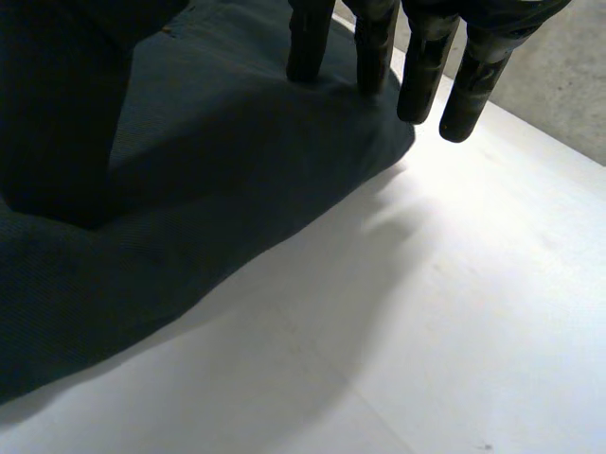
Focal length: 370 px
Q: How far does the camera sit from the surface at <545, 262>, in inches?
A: About 12.8 inches
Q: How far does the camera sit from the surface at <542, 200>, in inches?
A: About 15.1 inches
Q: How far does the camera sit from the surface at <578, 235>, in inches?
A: About 14.2 inches
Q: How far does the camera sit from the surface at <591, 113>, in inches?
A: About 19.1 inches
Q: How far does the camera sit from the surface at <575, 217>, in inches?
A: About 15.0 inches
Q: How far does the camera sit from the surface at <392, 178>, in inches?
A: About 13.2 inches
